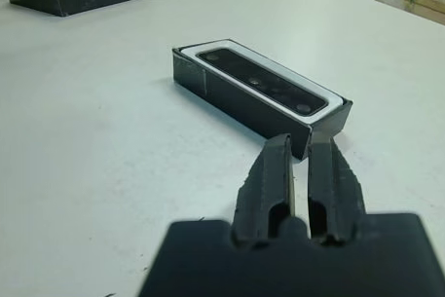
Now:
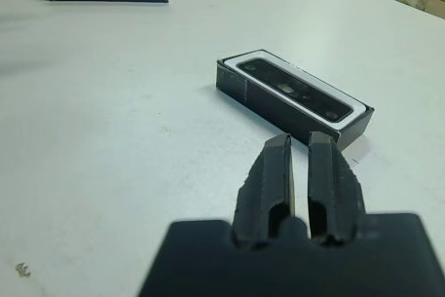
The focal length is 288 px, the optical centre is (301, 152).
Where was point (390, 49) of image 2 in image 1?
[374, 46]
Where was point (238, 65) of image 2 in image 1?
[197, 55]
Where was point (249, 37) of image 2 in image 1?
[221, 31]
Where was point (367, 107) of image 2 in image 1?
[345, 100]
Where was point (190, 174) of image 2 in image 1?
[125, 178]
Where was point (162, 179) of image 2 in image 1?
[86, 185]
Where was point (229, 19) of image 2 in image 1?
[200, 14]
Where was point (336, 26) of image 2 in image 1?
[317, 24]
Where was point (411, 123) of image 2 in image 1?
[395, 119]
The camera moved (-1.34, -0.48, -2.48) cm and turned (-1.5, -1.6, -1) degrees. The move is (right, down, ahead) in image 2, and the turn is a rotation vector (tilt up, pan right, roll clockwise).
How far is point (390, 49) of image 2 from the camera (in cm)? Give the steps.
Same point in image 1: (374, 46)
Lens distortion: small
With the camera's turn undone = (374, 46) rotated by (1.5, 1.6, 1) degrees = (385, 38)
Disparity in y = 38 - 49 = -11 px
Pixels from centre = 38 - 152 = -114 px
Depth = (focal length * move down - pixels from centre * move ahead) / disparity = (288 * (-0.48) - (-114) * (-2.48)) / (-11) = (-138.24 - 282.72) / (-11) = -420.96 / (-11) = 38.3 cm
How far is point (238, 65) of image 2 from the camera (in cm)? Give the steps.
Same point in image 1: (197, 55)
Lens distortion: small
With the camera's turn undone = (197, 55) rotated by (1.5, 1.6, 1) degrees = (207, 46)
Disparity in x = 207 - 238 = -31 px
Pixels from centre = 207 - 301 = -94 px
Depth = (focal length * move right - pixels from centre * move ahead) / disparity = (288 * (-1.34) - (-94) * (-2.48)) / (-31) = (-385.92 - 233.12) / (-31) = -619.04 / (-31) = 20.0 cm
